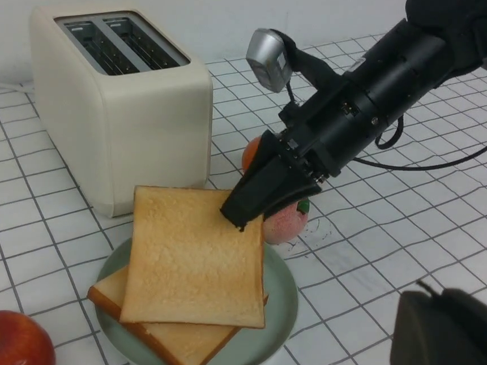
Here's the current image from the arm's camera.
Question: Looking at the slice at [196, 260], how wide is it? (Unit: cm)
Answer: The span of the slice at [196, 260] from edge to edge is 10.9 centimeters.

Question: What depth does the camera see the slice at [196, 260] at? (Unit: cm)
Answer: Measured from the camera, the slice at [196, 260] is 41.8 centimeters away.

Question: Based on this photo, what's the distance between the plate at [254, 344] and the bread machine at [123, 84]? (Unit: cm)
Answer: Straight-line distance, the plate at [254, 344] to the bread machine at [123, 84]: 25.1 centimeters.

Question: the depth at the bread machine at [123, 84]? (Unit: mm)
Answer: From where the picture was taken, the bread machine at [123, 84] is about 439 millimeters away.

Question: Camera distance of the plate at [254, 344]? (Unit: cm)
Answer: The plate at [254, 344] appears at a camera distance of 44.1 centimeters.

